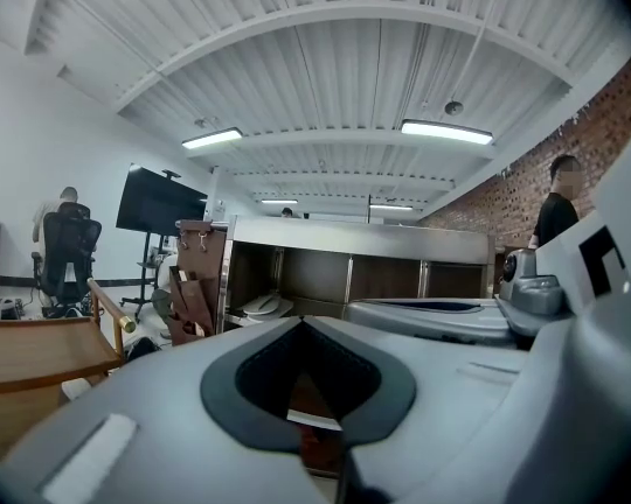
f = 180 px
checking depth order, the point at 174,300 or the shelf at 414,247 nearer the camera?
Pretty sure it's the shelf at 414,247.
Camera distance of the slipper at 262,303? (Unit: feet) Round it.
About 2 ft.
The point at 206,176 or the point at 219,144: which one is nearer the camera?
Should be the point at 219,144.
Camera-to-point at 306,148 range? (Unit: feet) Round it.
The camera is 10 ft from the point at 306,148.
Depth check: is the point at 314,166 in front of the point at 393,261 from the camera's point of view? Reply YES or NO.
NO
